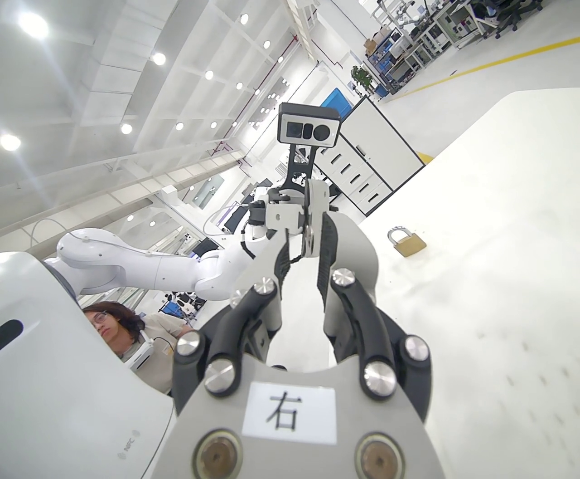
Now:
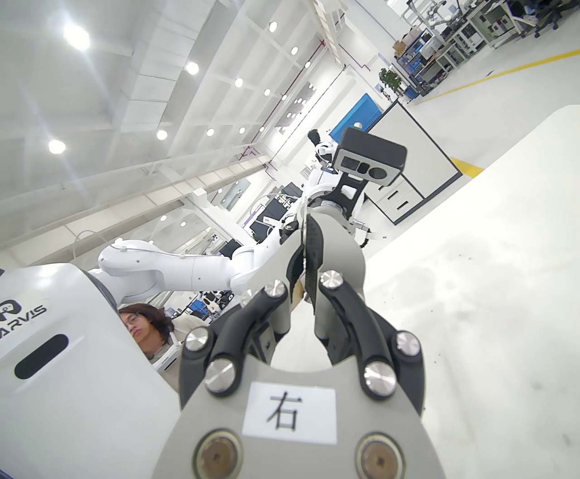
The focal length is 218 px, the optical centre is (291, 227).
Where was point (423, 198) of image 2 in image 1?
[392, 191]
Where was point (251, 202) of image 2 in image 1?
[225, 199]
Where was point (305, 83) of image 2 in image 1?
[278, 78]
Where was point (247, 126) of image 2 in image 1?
[219, 121]
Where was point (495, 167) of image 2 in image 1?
[450, 150]
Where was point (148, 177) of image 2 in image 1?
[112, 174]
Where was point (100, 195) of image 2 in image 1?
[61, 193]
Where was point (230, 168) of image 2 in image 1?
[202, 164]
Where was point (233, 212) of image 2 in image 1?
[206, 210]
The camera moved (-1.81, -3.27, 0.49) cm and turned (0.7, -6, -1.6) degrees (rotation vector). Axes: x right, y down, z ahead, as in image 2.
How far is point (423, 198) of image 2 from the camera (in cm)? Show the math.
Same point in image 1: (392, 191)
Lens distortion: small
With the camera's turn undone = (392, 191) rotated by (-0.7, 6, 1.6) degrees = (422, 195)
Disparity in y = 195 - 198 = -3 px, too small to triangulate
Depth ≈ 198.0 cm
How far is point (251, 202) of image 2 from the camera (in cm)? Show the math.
Same point in image 1: (225, 199)
Lens distortion: small
With the camera's turn undone = (225, 199) rotated by (-0.7, 6, 1.6) degrees = (250, 201)
Disparity in x = 250 - 251 = -1 px, too small to triangulate
Depth ≈ 567.0 cm
